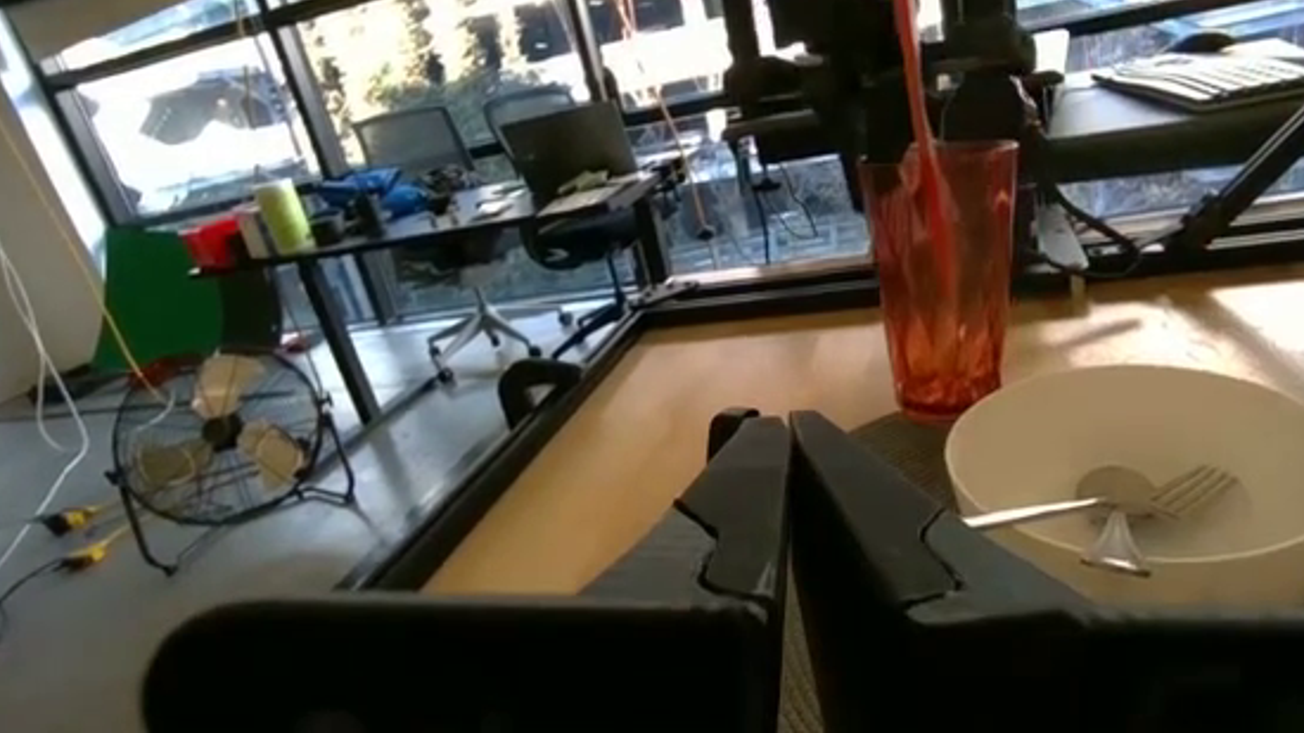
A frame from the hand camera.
Query: Suppose a sheet of paper hides the photo's right half. Would most of the bowl located at (1160, 421) be hidden?
a. no
b. yes
Result: b. yes
Query: Suppose the cup gets bumped leftward in the photo. Does that move it toward the centre?
a. yes
b. no
Result: a. yes
Query: Is it false that the cup sits left of the photo's centre?
a. no
b. yes
Result: b. yes
